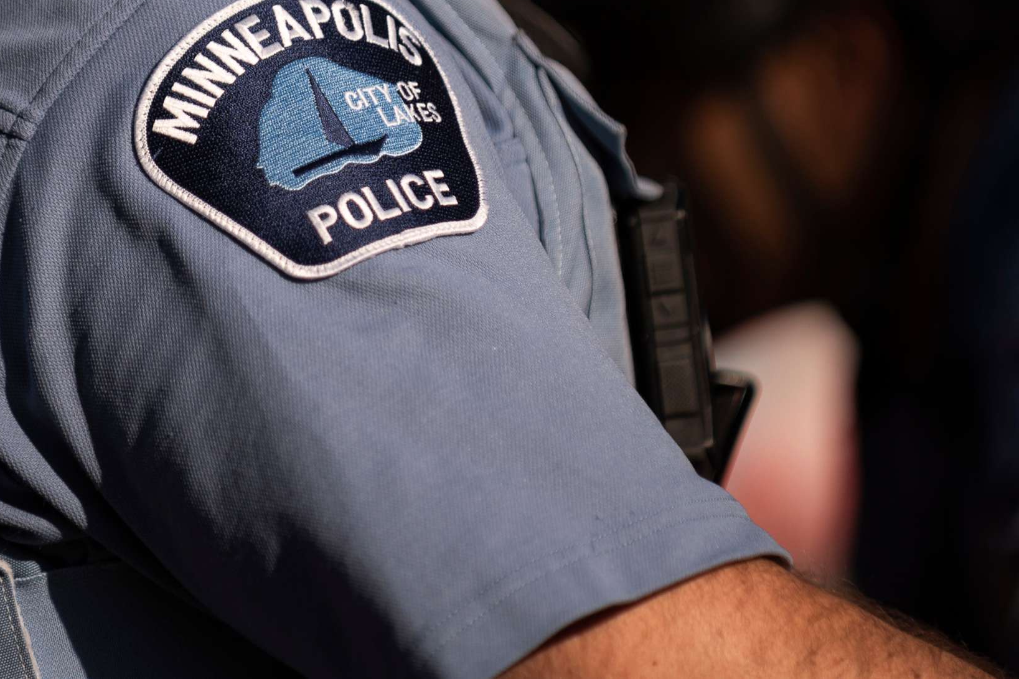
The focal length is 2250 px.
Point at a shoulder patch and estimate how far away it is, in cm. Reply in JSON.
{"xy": [312, 130], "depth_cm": 66.9}
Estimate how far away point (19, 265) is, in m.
0.670
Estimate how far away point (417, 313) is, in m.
0.652
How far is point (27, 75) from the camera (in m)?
0.685
